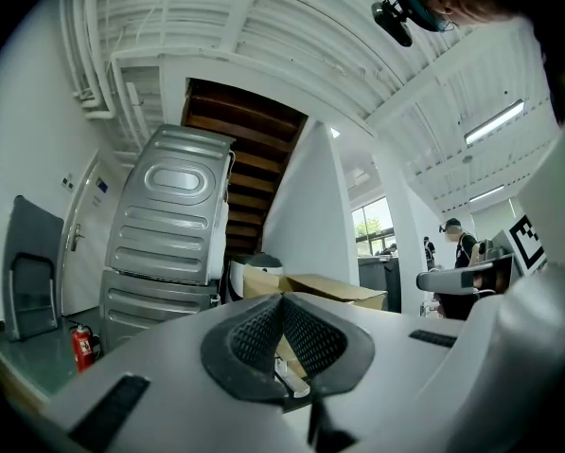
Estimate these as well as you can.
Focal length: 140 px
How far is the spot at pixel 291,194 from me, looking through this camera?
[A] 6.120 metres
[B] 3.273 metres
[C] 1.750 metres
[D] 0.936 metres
C

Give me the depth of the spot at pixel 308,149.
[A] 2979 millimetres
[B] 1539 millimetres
B

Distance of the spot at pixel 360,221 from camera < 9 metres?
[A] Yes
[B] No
A

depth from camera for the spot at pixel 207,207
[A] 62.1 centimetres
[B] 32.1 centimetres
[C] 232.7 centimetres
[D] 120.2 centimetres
A

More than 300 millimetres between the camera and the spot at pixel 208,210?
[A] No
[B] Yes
B

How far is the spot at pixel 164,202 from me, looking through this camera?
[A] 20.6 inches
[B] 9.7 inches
A

